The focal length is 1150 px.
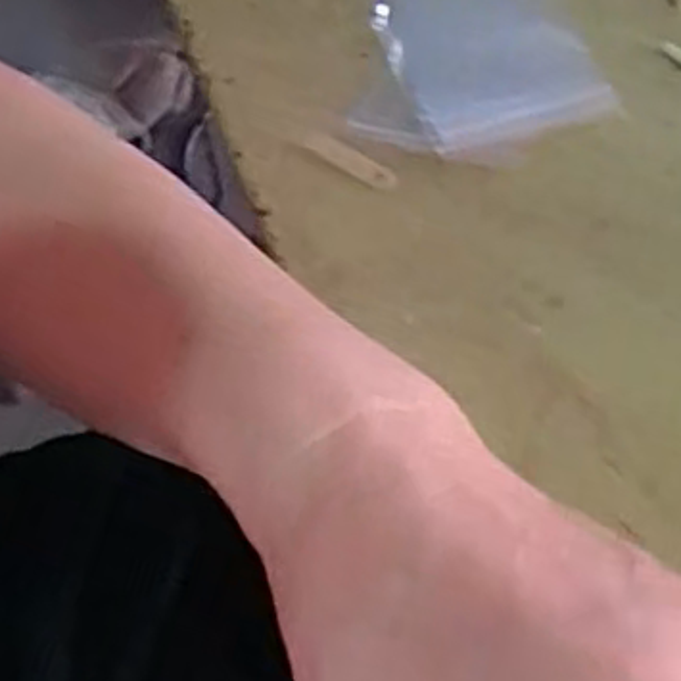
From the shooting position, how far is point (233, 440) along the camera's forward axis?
23.6cm

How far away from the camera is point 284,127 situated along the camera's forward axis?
44.0cm

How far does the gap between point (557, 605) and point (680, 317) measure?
21.1 centimetres

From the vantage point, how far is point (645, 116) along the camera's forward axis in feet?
1.425

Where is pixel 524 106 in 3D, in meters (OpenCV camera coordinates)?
(0.072, -0.091, 0.440)

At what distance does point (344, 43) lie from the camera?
1.542 feet

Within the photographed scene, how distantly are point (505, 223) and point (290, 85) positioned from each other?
4.46 inches

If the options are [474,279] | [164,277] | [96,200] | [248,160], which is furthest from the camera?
[248,160]

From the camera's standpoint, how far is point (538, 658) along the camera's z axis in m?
0.179

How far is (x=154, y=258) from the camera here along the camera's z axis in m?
0.286

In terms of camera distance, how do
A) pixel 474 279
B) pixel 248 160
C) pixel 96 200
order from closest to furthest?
pixel 96 200 → pixel 474 279 → pixel 248 160

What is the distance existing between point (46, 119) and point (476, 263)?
0.147 m

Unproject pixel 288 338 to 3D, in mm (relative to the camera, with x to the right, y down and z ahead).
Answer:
(-11, -1, 253)

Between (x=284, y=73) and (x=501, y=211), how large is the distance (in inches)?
4.55

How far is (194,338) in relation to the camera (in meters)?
0.259

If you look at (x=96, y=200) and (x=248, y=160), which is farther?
(x=248, y=160)

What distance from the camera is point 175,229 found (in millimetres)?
299

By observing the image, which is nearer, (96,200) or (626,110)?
(96,200)

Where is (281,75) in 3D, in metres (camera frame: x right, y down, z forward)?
(-0.024, -0.107, 0.461)

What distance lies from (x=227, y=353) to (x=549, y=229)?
183 millimetres

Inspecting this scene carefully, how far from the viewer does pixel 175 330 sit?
0.861 ft

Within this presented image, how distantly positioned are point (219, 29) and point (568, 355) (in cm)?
21.4
